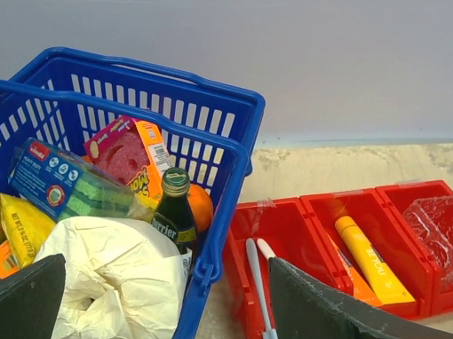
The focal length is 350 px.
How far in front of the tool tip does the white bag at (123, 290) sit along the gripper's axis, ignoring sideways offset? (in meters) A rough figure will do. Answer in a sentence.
The axial distance from the jaws to the white bag at (123, 290) is 0.03 m.
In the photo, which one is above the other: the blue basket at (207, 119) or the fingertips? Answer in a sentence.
The blue basket at (207, 119) appears above the fingertips in the photo.
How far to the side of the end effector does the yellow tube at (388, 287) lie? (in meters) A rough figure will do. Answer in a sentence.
The left-right offset of the yellow tube at (388, 287) with respect to the end effector is 0.27 m to the right.
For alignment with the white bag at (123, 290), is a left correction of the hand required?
yep
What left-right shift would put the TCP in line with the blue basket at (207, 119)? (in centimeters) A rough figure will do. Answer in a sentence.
For the fingers to line up with the blue basket at (207, 119), the hand should shift 4 cm to the right.
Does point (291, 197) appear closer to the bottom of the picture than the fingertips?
Nope.
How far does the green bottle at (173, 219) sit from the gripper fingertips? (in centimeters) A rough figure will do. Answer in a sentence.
The gap from the gripper tips to the green bottle at (173, 219) is around 21 cm.
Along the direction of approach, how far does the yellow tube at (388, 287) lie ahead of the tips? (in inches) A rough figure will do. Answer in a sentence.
Along the tool axis, the yellow tube at (388, 287) sits beyond the tool tip by 5 in.
